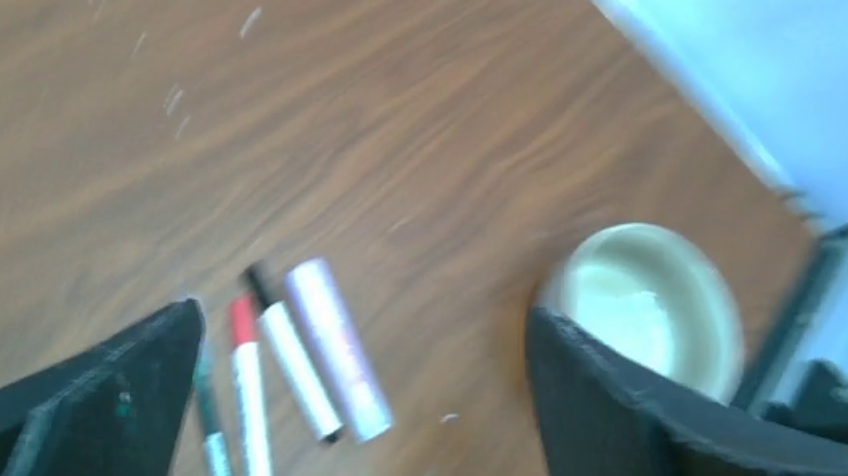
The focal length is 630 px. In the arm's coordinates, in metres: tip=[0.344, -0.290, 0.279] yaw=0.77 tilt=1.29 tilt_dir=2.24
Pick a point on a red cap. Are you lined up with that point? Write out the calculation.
Red cap: at (241, 313)
Where the gripper would land, going straight down: (237, 428)
Error right in the picture ≈ -0.005 m
Error up in the picture ≈ 0.068 m
Picture right, in the arm's axes = (cos(yaw), sin(yaw)) = (cos(0.77), sin(0.77)) = (0.718, 0.696)
Picture up, in the arm's axes = (-sin(yaw), cos(yaw)) = (-0.696, 0.718)
Move = error right · picture right + error up · picture up = -0.005 · (0.718, 0.696) + 0.068 · (-0.696, 0.718) = (-0.051, 0.045) m
Target = tip + move = (0.344, -0.290) + (-0.051, 0.045) = (0.293, -0.245) m
Length of the move = √((-0.051)² + 0.045²) = 0.068 m
Lined up (within 0.02 m)? 0.068 ≥ 0.02, so no
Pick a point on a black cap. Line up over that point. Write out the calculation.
Black cap: at (254, 278)
Where the gripper would land, going straight down: (237, 428)
Error right in the picture ≈ 0.000 m
Error up in the picture ≈ 0.092 m
Picture right, in the arm's axes = (cos(yaw), sin(yaw)) = (cos(0.77), sin(0.77)) = (0.718, 0.696)
Picture up, in the arm's axes = (-sin(yaw), cos(yaw)) = (-0.696, 0.718)
Move = error right · picture right + error up · picture up = 0.000 · (0.718, 0.696) + 0.092 · (-0.696, 0.718) = (-0.064, 0.066) m
Target = tip + move = (0.344, -0.290) + (-0.064, 0.066) = (0.280, -0.224) m
Length of the move = √((-0.064)² + 0.066²) = 0.092 m
Lined up already (within 0.02 m)? 0.092 ≥ 0.02, so no
